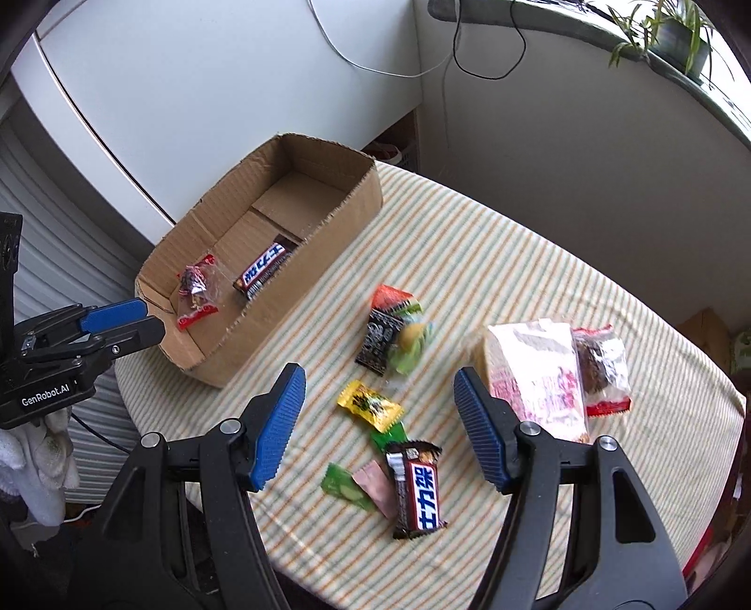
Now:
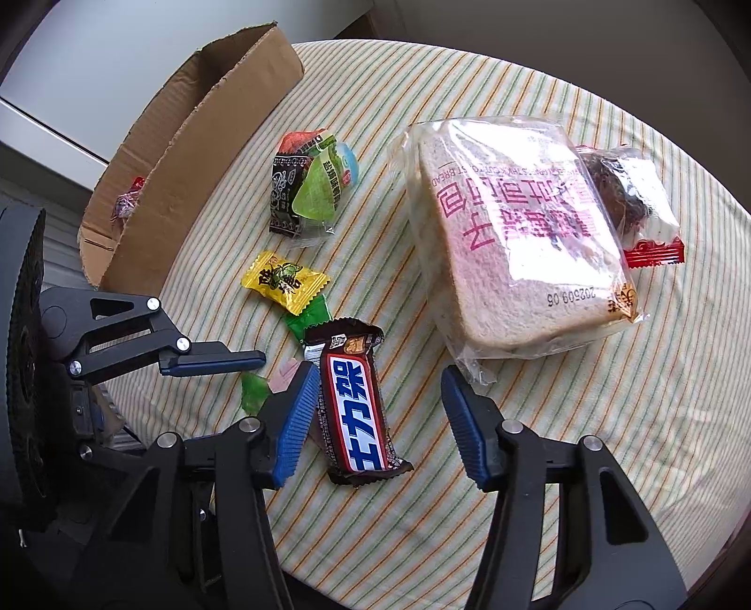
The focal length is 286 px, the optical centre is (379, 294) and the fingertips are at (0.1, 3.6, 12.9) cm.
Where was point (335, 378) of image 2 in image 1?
[415, 477]
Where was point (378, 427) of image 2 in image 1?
[436, 503]
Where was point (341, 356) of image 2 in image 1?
[418, 464]
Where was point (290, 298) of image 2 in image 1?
[377, 419]
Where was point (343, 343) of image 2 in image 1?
[417, 455]
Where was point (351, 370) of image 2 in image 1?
[425, 472]
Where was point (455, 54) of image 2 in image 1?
[507, 226]
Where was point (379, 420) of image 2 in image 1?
[436, 499]
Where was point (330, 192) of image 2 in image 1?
[415, 353]
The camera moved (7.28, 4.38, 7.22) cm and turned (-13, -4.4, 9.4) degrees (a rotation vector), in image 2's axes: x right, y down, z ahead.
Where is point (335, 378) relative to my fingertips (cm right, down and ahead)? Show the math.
Same point in image 1: (415, 477)
Lens distortion: too large to triangulate
Depth by eye ≈ 11.5 cm
Right of the camera ≈ -1.9 cm
Down from the camera ≈ 3.5 cm
Offset = (right, down, depth) - fingertips = (-1.9, 3.5, 11.5) - (0.1, 3.6, 12.9) = (-2.0, -0.1, -1.4) cm
Would the fingertips close on that exact spot? yes
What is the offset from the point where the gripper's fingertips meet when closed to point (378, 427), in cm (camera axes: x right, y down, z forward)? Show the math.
Same point in image 1: (436, 503)
Lens distortion: too large to triangulate
Depth by eye ≈ 10.9 cm
Right of the camera ≈ -0.1 cm
Down from the camera ≈ 5.5 cm
Offset = (right, down, depth) - fingertips = (-0.1, 5.5, 10.9) - (0.1, 3.6, 12.9) = (-0.2, 1.9, -2.0) cm
Would the fingertips close on that exact spot? maybe
